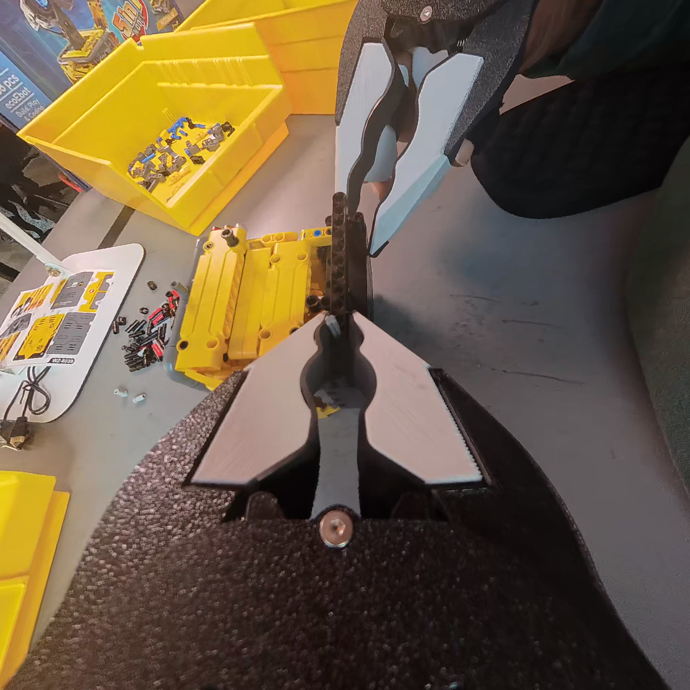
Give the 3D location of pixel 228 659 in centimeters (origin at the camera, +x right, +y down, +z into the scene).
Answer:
(-1.5, 4.2, 3.8)

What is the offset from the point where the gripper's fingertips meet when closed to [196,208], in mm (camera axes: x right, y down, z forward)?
(-162, -134, 162)

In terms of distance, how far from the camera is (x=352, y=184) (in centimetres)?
17.7

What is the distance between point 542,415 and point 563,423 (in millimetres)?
11

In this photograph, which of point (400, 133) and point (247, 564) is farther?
point (400, 133)

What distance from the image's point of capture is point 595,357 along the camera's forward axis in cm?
17.7

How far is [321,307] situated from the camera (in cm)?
15.5

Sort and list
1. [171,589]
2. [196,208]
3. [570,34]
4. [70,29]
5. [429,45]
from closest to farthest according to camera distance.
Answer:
1. [171,589]
2. [429,45]
3. [570,34]
4. [196,208]
5. [70,29]

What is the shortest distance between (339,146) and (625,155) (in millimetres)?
205

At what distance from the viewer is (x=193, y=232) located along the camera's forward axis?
1.112ft

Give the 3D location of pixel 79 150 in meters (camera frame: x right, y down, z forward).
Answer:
(-0.388, -0.285, 0.424)

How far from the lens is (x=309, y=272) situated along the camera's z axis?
0.537ft

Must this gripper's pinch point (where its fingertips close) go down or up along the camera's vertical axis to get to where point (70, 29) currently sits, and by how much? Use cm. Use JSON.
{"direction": "up", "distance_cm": 41.9}

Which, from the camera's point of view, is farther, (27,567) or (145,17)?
(145,17)

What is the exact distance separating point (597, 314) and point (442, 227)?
130 mm

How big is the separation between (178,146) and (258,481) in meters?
0.574

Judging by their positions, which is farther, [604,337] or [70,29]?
[70,29]

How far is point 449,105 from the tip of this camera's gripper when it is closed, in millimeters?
117

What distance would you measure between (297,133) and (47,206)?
8.533ft

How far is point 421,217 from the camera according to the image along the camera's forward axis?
0.262 metres

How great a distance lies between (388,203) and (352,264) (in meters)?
0.042

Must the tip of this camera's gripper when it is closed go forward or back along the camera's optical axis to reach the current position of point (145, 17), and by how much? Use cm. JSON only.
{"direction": "forward", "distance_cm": 29.3}

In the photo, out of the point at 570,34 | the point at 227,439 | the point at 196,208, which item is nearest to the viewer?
the point at 227,439

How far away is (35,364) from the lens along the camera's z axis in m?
0.308

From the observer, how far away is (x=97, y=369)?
29.9 centimetres

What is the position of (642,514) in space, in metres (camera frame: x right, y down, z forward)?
(0.146, 0.084, 0.142)

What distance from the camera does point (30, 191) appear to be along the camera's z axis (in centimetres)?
187.1
